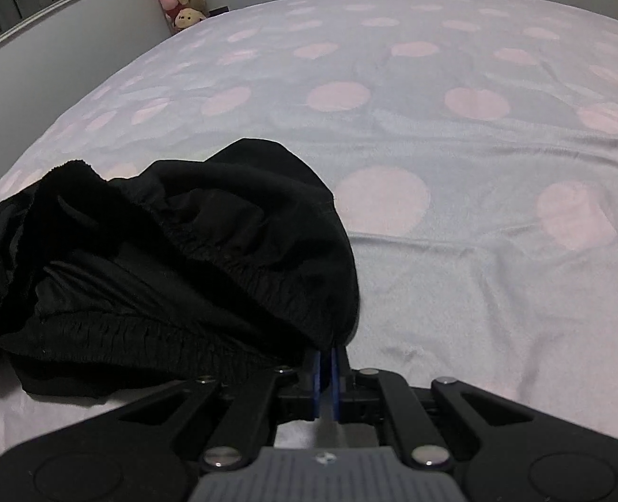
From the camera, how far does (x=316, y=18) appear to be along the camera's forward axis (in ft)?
2.089

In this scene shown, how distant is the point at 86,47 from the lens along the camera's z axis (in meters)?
1.264

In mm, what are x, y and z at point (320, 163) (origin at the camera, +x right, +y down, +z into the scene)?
(9, -70, 281)

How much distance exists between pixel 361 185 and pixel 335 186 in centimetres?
1.9

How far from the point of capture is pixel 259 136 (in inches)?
13.19

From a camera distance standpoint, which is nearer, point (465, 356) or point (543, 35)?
point (465, 356)

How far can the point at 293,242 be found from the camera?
176mm

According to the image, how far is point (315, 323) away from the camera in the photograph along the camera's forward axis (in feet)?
0.482

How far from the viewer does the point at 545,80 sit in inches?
12.53

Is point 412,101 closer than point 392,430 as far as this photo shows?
No

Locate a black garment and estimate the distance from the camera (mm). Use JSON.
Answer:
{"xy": [168, 259], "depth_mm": 183}

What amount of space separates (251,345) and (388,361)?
0.067m

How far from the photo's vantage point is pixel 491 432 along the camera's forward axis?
5.7 cm

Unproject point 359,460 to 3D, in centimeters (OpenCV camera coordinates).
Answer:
(0.8, 3.6, 5.4)

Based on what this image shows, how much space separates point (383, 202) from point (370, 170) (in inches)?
1.52

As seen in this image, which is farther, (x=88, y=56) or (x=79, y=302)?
(x=88, y=56)

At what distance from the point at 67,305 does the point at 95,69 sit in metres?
1.754

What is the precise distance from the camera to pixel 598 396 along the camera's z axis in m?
0.121

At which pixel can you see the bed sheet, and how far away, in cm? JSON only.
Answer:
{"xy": [452, 244], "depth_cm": 20.1}

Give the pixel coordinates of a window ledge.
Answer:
(37, 17)
